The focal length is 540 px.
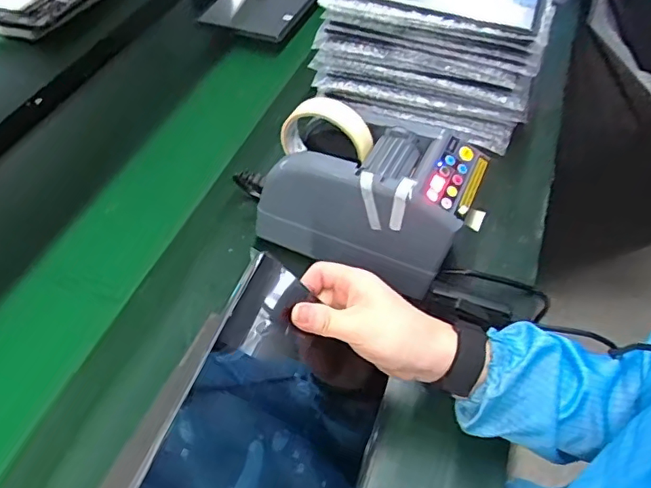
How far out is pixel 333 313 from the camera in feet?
1.377

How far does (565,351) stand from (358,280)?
0.567ft

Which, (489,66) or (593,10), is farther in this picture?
(593,10)

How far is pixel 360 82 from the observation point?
2.391 ft

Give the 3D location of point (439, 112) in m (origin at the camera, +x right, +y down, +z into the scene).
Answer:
(0.150, -0.175, 0.719)

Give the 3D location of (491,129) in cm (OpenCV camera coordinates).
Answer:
(21.6, -14.8, 70.6)

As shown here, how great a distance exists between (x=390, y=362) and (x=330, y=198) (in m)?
0.169

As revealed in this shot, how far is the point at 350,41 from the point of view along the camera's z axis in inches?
27.45

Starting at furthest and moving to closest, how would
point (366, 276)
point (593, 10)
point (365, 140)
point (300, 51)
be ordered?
point (593, 10)
point (300, 51)
point (365, 140)
point (366, 276)

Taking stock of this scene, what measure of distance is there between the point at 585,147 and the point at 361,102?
0.579m

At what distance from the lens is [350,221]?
51.7 centimetres

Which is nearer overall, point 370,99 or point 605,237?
point 370,99

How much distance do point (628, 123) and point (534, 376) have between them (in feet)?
2.918

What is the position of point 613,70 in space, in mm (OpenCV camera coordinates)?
(582, -352, 1099)

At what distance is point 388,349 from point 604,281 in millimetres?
1244

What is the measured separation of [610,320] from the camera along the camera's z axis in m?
1.489

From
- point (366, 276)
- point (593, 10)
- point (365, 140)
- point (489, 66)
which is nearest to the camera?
point (366, 276)

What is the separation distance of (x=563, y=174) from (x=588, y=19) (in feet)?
1.001

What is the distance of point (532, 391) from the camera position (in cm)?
41.5

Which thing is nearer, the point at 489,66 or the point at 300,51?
the point at 489,66

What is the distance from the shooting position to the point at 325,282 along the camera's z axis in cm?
44.3

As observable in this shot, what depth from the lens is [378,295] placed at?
43.4 centimetres

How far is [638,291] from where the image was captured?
147.2cm
